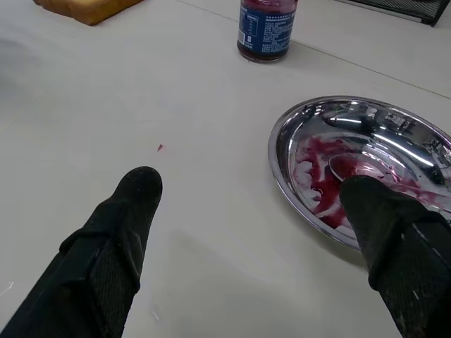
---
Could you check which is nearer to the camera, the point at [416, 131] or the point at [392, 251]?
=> the point at [392, 251]
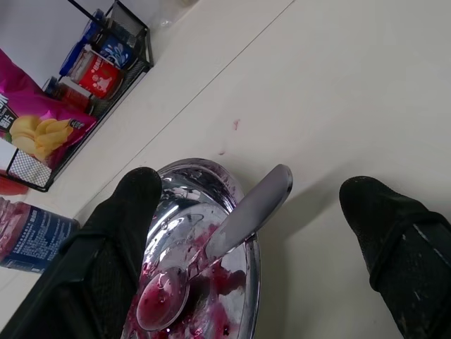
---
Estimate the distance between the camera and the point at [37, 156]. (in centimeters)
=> 46.2cm
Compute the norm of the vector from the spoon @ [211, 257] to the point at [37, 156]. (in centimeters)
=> 45.6cm
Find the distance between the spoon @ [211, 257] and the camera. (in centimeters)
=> 13.0cm
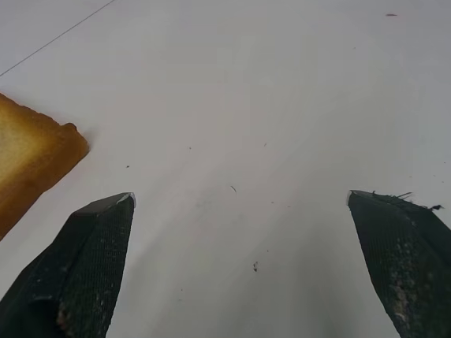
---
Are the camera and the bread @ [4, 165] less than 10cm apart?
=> nope
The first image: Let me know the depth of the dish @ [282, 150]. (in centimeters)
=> 20.1cm
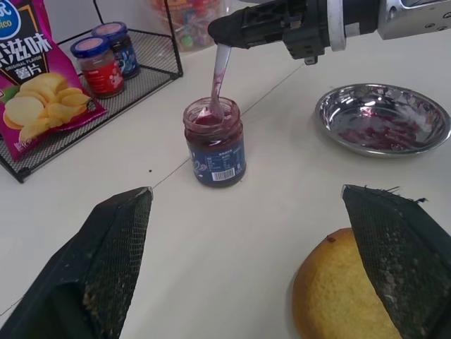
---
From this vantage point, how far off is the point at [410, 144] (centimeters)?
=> 30.6cm
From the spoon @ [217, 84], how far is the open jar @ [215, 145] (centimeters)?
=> 5.8cm
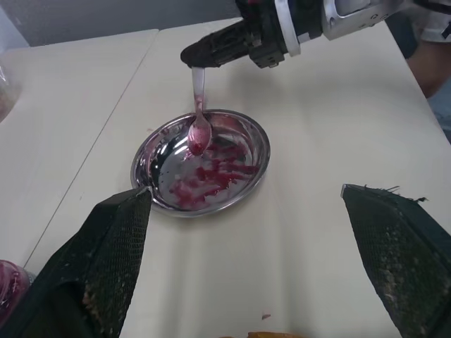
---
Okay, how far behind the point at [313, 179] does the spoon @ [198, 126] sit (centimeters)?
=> 5.0cm
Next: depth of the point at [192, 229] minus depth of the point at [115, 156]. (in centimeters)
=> -8.8cm
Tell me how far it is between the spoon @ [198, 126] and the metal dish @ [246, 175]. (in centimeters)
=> 8.4cm
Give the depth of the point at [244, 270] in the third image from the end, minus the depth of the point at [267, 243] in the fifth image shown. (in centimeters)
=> -8.6cm
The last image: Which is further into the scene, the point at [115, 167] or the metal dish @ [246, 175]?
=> the point at [115, 167]
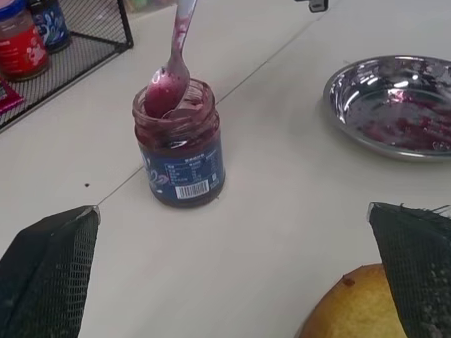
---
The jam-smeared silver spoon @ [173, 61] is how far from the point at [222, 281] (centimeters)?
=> 14.4cm
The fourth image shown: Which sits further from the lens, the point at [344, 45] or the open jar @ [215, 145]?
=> the open jar @ [215, 145]
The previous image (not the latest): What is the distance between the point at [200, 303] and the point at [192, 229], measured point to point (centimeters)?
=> 6.4cm
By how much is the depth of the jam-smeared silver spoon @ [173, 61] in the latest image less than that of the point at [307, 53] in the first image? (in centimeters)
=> 6.2cm
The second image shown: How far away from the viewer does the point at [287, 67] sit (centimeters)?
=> 17.7cm
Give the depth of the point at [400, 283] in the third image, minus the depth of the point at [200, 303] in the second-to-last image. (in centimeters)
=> -13.6cm
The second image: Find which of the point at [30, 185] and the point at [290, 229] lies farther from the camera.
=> the point at [30, 185]
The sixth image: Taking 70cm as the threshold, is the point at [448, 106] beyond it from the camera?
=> nope
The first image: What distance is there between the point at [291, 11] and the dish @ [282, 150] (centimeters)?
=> 16.0cm
